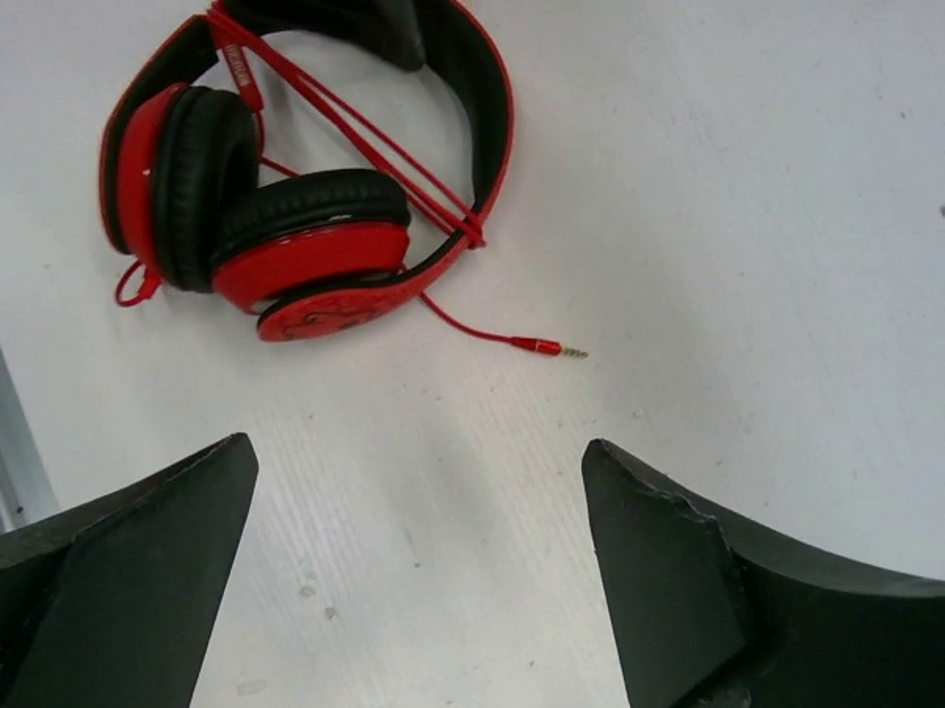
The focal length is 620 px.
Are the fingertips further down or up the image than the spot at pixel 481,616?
Up.
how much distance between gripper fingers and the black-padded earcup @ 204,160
6.2 inches.
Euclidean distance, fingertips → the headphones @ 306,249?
4.6 inches.
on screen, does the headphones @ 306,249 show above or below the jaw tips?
Above.
